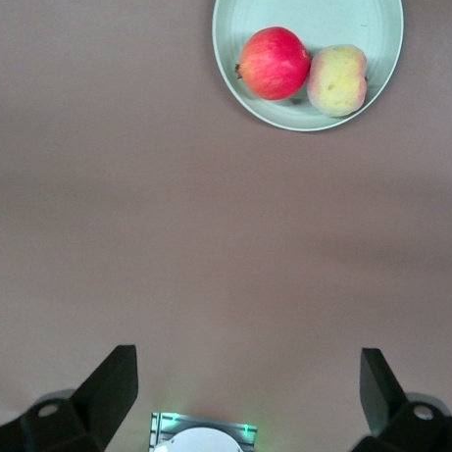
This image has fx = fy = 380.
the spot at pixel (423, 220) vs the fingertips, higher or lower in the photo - higher
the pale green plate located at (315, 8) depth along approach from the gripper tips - 13.1 inches
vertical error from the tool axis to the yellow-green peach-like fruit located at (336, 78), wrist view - up: 7.2 inches
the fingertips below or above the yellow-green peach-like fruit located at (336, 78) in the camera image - below
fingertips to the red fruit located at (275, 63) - right: 0.4 inches, up: 7.9 inches and forward: 10.9 inches
